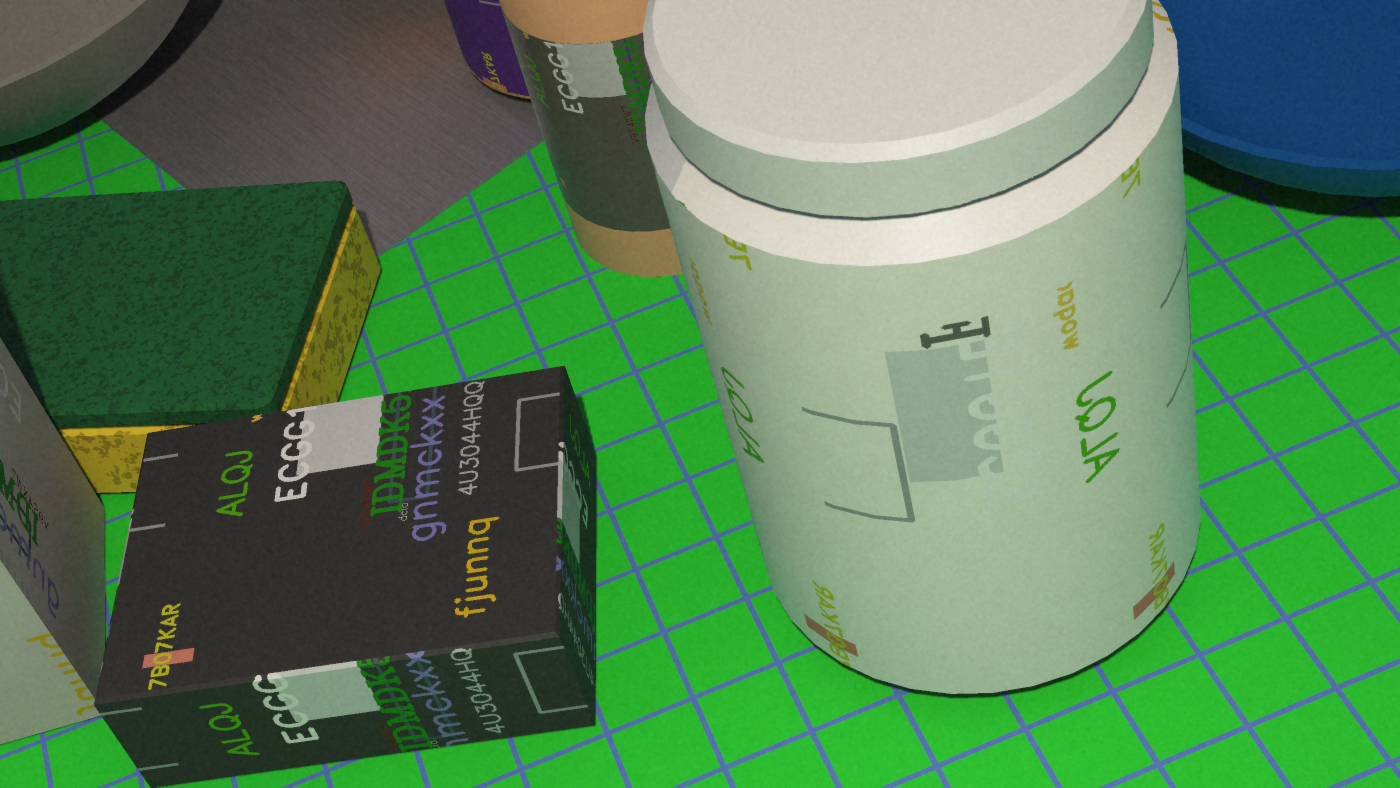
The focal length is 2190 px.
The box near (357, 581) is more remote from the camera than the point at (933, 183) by 0.11 metres.
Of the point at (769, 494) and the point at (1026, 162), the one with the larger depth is the point at (769, 494).
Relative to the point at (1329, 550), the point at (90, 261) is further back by 0.09 metres.
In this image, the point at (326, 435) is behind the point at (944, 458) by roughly 0.10 metres.
